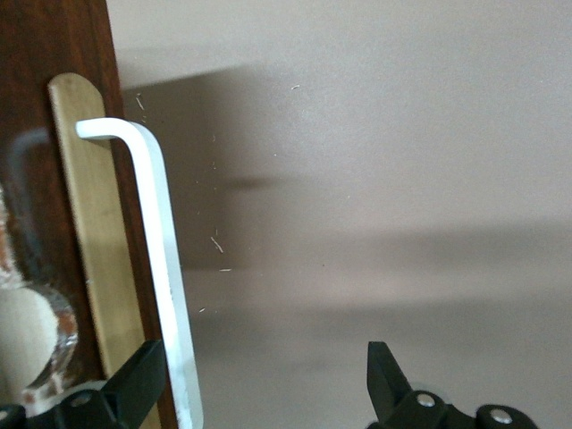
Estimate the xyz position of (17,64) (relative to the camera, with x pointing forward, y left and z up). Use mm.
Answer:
(127, 100, 57)

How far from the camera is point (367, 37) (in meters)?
0.256

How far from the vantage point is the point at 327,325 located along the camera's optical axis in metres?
0.302

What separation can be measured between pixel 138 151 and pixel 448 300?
0.251m

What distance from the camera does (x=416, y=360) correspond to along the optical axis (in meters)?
0.291

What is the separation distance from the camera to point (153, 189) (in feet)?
0.473

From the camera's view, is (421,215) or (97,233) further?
(421,215)

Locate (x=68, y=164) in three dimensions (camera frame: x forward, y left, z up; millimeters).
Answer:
(138, 88, 21)

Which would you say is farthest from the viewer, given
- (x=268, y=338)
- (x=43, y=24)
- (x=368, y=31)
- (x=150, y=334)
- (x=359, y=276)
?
(x=268, y=338)

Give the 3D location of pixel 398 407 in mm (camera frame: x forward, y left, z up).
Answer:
(101, -32, -55)

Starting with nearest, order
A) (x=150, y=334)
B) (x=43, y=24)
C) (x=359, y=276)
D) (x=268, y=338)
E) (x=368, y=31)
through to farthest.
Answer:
(x=43, y=24) → (x=150, y=334) → (x=368, y=31) → (x=359, y=276) → (x=268, y=338)

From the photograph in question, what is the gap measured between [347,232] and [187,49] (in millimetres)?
201

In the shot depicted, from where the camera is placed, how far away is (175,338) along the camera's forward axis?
0.152 meters

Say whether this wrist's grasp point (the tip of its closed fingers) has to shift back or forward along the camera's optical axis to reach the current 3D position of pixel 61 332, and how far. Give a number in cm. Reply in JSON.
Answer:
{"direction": "back", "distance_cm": 2.7}

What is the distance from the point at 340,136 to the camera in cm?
27.2

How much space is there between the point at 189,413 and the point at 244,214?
0.171m

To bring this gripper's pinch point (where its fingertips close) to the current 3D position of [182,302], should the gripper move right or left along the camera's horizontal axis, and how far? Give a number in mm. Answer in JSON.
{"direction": "left", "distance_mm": 38}

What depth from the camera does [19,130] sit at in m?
0.124

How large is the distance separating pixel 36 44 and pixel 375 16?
0.709ft

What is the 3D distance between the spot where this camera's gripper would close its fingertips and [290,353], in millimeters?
162

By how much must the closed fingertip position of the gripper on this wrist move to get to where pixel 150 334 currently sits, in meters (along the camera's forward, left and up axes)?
(0.006, 0.058, 0.005)

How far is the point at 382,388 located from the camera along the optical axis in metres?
0.123

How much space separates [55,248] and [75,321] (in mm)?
31

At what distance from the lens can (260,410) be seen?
33.1cm

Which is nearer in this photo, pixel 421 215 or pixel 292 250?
pixel 421 215

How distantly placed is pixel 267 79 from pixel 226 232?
13.3 centimetres
